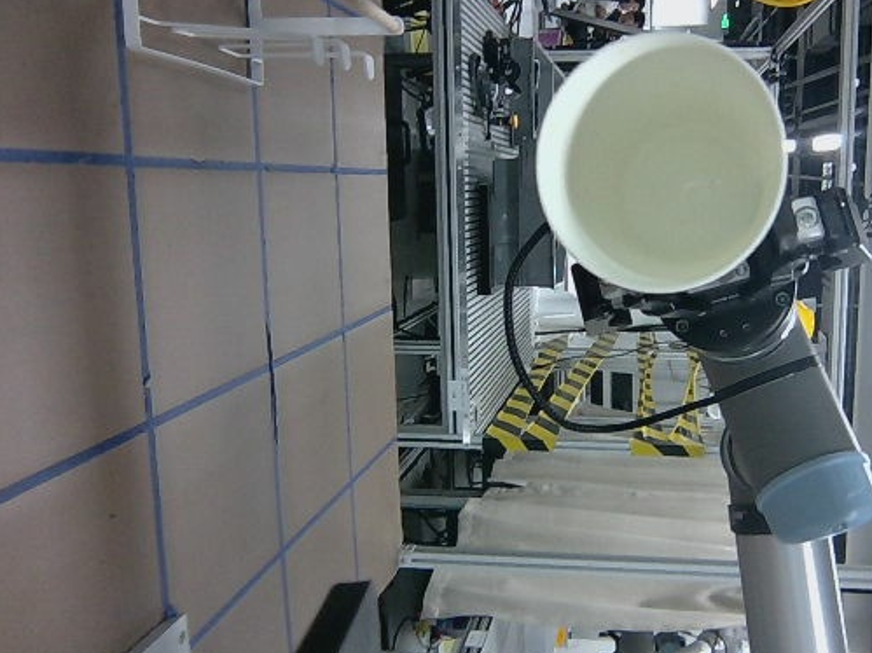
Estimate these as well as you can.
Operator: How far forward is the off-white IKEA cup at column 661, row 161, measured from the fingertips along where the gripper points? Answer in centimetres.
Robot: ~27.9cm.
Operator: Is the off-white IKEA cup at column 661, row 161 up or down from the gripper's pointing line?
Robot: Up.
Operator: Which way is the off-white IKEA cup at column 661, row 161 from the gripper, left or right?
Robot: Right.
